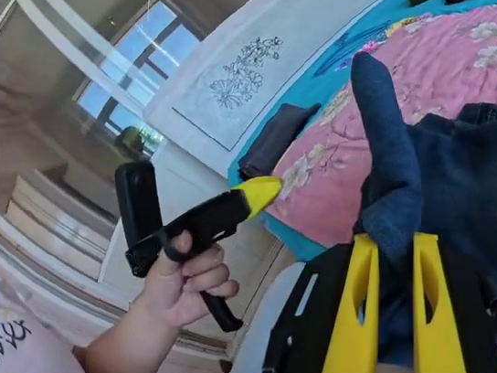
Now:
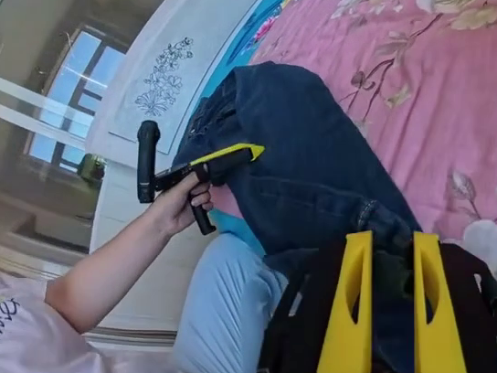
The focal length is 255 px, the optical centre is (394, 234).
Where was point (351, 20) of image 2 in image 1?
out of view
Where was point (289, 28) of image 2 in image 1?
[410, 60]
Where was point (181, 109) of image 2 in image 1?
[255, 108]
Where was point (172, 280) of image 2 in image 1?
hidden
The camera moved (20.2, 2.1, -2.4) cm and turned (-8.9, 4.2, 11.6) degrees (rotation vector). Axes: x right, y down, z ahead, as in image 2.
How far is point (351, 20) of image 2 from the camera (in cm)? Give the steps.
In image 1: out of view, so can't triangulate
Depth ~ 41.1 cm
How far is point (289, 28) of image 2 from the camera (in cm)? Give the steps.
In image 1: (410, 60)
Lens distortion: too large to triangulate
Depth ~ 57.5 cm
